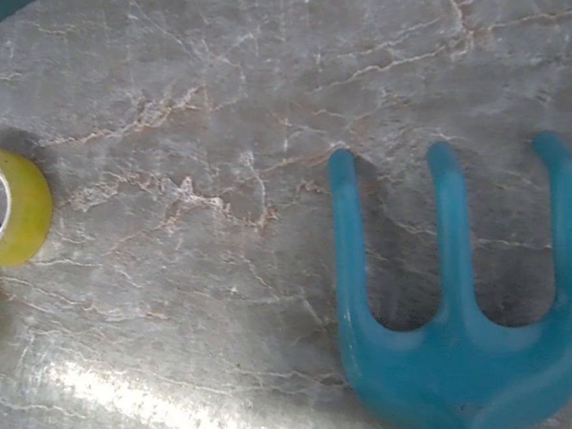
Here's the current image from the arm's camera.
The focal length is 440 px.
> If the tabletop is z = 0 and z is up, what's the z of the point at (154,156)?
Roughly 0.0 centimeters
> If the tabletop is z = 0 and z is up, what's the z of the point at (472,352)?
Roughly 2.2 centimeters
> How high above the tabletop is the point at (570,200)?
Roughly 2.2 centimeters
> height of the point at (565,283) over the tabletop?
Roughly 2.1 centimeters
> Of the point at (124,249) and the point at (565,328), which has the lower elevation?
The point at (124,249)
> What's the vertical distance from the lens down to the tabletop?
Roughly 16.4 centimeters
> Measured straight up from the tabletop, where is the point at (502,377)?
Roughly 2.3 centimeters
